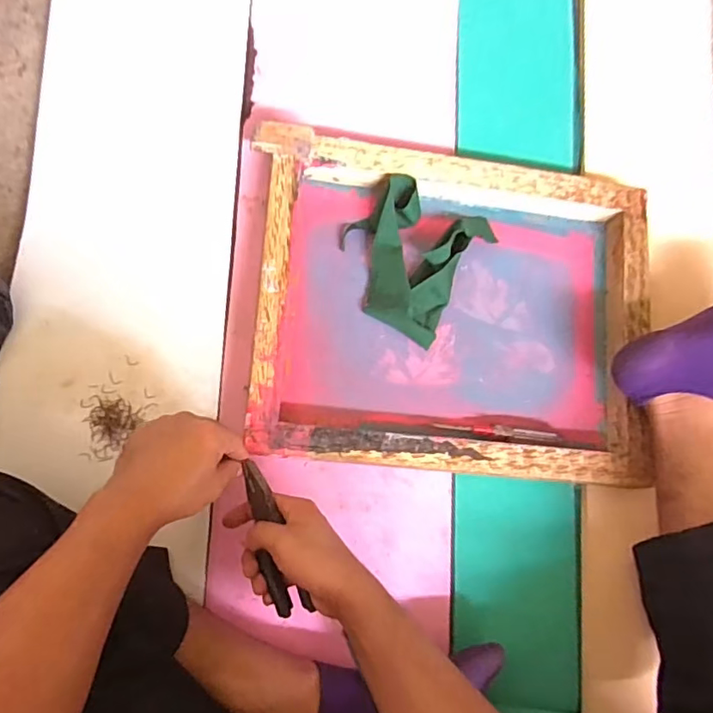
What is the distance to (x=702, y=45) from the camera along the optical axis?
87.9 cm

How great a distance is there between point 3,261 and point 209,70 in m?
0.334

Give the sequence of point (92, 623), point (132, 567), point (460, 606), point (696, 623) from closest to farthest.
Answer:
point (92, 623), point (132, 567), point (696, 623), point (460, 606)

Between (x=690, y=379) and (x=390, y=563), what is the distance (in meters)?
0.375

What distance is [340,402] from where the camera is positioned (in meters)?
0.636

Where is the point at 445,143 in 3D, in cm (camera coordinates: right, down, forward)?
(10.4, -25.9, 74.8)

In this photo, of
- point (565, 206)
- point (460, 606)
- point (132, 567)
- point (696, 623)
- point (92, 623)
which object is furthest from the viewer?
point (565, 206)

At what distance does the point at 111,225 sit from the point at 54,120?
0.445ft

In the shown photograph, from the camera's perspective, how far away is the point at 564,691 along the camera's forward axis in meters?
0.596

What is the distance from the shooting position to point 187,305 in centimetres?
61.9

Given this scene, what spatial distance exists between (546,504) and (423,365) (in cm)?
21.0

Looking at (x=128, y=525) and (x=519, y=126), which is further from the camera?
(x=519, y=126)

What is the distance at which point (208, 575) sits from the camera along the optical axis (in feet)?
1.789

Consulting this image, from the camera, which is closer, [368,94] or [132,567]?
[132,567]

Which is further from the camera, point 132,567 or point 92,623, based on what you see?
point 132,567

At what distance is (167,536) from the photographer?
1.763 ft

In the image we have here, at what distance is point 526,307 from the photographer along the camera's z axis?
716mm

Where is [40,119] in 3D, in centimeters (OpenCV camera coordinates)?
(-36.0, -26.5, 62.2)

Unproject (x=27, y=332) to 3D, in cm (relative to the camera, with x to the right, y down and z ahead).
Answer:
(-35.1, -2.5, 55.8)

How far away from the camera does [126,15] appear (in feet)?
2.239

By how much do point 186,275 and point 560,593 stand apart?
1.812ft

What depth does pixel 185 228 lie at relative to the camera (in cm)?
64.5

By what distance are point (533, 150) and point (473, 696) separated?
639 millimetres
